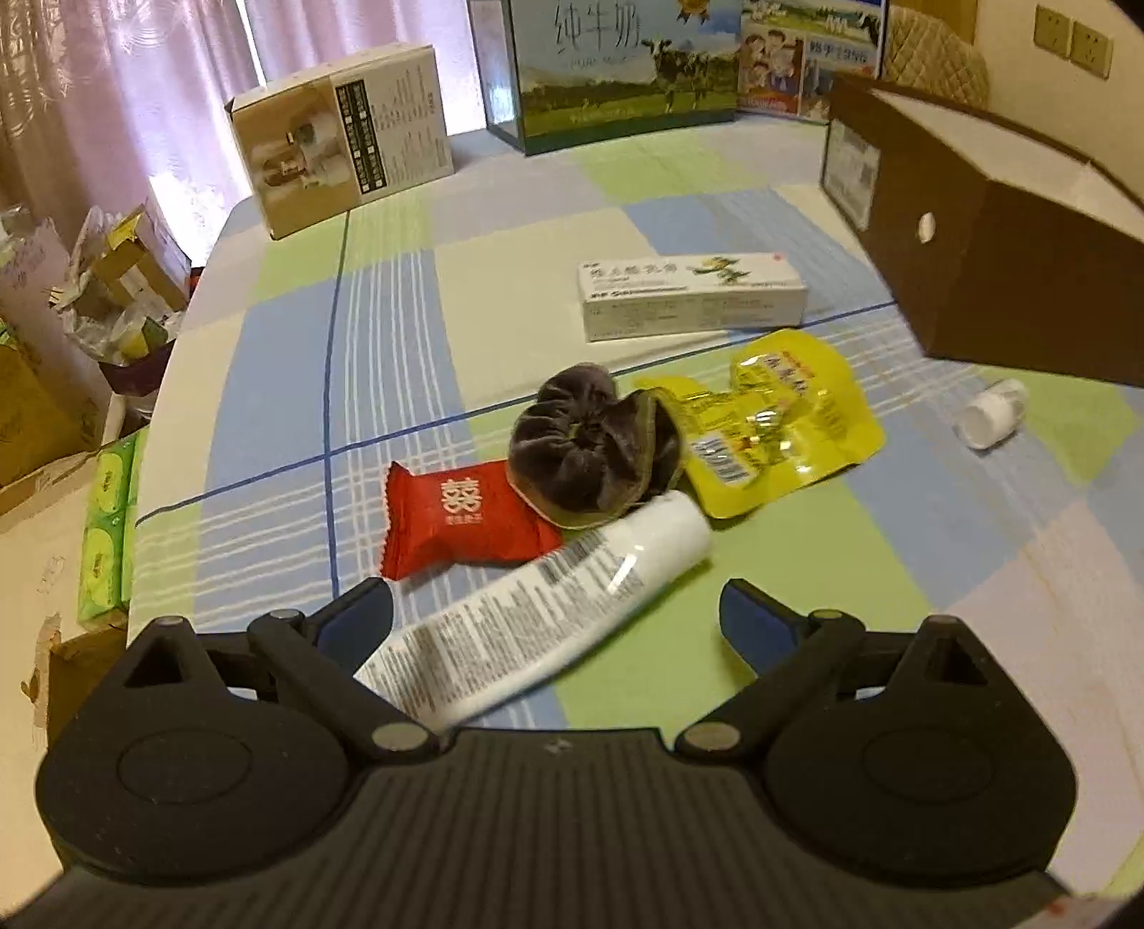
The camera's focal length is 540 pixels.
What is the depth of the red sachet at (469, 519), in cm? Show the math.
Actual size: about 5.8 cm
Edges: (388, 521), (543, 519)
Size in pixels = sqrt((543 - 388)^2 + (521 - 519)^2) = 155 px
Depth = focal length * actual size / size in pixels = 540 * 5.8 / 155 = 20.2 cm
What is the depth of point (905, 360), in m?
0.260
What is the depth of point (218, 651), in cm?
8.1
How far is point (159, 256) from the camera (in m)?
0.697
